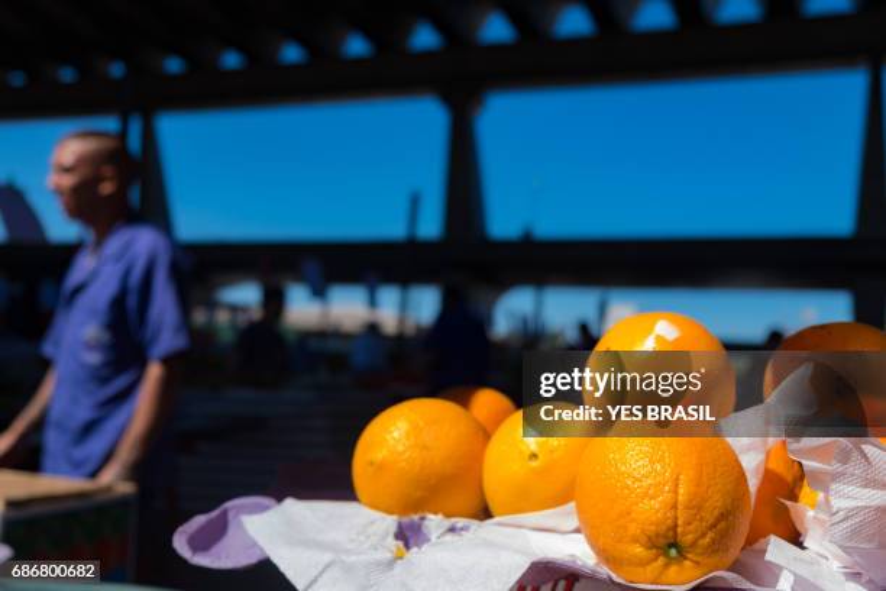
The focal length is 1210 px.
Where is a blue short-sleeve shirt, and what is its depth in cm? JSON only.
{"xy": [109, 342], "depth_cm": 282.3}
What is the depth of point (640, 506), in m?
1.680
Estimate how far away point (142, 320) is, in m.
2.851
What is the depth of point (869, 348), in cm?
182.9
